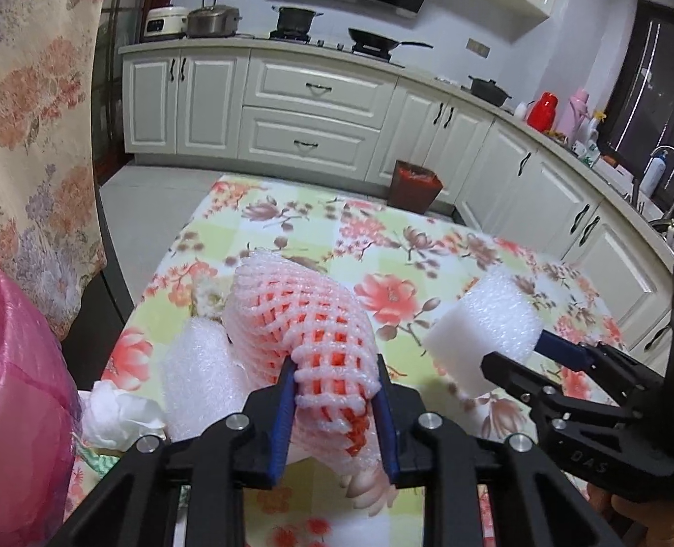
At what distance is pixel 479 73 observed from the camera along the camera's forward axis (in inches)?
63.71

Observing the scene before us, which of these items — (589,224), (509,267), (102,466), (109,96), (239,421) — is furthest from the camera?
(109,96)

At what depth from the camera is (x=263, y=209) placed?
39.0 centimetres

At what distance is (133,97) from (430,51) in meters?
1.848

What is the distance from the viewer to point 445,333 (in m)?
0.176

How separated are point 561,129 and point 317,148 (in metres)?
1.345

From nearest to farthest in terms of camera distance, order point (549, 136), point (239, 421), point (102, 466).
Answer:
1. point (239, 421)
2. point (102, 466)
3. point (549, 136)

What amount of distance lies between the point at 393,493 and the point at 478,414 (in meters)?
0.115

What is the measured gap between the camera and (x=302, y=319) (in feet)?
0.380

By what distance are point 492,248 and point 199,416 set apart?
1.625 feet

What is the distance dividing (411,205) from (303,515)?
1564 mm

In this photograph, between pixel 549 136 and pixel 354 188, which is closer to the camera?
pixel 549 136

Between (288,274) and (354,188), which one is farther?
(354,188)

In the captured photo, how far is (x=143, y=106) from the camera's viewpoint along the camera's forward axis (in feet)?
4.140

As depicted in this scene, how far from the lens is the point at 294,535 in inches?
5.66

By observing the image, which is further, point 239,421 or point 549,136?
point 549,136

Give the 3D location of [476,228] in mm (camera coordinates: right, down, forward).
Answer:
(765, -255, 1533)

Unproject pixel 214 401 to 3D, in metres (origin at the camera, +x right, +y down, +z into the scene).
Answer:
(-0.064, 0.066, 0.138)

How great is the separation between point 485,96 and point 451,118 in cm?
31.0

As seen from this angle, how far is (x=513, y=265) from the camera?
0.455 meters

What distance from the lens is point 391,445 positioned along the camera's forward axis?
0.071 metres

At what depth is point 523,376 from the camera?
0.137 meters

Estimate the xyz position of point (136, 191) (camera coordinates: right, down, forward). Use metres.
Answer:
(-1.087, -0.463, 1.350)
